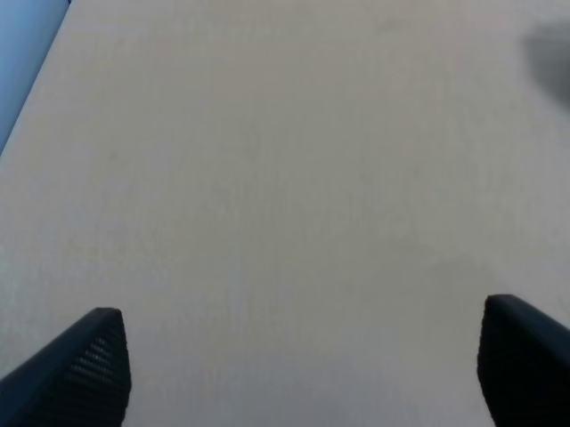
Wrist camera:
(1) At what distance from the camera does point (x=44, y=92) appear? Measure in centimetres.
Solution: 49.3
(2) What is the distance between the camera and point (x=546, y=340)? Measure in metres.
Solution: 0.108
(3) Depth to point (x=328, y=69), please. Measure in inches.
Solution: 20.2
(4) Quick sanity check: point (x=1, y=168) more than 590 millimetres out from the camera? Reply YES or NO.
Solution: NO
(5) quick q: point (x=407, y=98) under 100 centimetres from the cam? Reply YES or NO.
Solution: YES
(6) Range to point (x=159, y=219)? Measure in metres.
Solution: 0.419
